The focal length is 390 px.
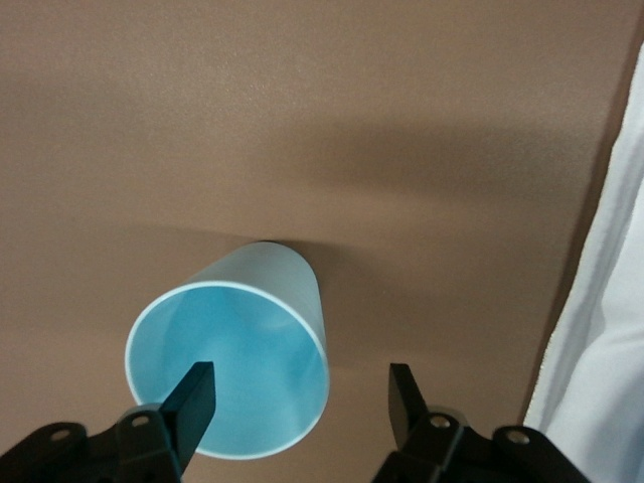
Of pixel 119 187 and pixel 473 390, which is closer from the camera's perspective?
pixel 119 187

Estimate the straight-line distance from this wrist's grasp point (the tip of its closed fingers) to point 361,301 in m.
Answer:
0.071

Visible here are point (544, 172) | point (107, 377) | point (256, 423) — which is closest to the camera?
point (256, 423)

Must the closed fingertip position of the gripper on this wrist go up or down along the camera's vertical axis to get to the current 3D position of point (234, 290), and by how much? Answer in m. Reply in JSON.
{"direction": "up", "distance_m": 0.037}

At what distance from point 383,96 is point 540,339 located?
16.2 centimetres

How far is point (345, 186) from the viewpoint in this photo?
20.2 centimetres

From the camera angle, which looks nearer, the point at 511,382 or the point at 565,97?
the point at 565,97

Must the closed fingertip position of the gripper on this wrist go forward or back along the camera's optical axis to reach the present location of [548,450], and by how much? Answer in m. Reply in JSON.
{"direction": "back", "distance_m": 0.067}

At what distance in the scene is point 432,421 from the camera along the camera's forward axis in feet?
0.362

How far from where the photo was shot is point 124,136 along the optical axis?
199 mm

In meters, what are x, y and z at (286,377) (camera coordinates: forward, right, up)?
(0.193, -0.019, -0.065)

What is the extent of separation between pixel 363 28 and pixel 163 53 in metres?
0.096

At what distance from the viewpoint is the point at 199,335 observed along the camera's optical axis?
198 mm

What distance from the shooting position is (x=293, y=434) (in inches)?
6.17

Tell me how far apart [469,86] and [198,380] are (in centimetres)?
17.5

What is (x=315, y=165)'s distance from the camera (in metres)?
0.199

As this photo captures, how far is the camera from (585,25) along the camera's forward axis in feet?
0.574

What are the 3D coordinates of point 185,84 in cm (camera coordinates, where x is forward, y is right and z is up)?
(19.0, -6.8, 7.9)

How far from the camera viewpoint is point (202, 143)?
19.8 centimetres

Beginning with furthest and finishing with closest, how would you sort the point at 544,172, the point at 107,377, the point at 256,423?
the point at 107,377 > the point at 544,172 > the point at 256,423

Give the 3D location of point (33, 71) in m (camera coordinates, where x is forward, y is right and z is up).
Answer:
(0.191, -0.144, 0.086)

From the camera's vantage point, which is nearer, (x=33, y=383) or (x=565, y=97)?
(x=565, y=97)

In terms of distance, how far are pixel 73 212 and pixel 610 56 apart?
0.280m

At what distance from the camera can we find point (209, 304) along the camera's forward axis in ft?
0.694

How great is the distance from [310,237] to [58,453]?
14.0 centimetres

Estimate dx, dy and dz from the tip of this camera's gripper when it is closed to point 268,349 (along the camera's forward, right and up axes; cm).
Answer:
(5.3, -2.1, 0.4)
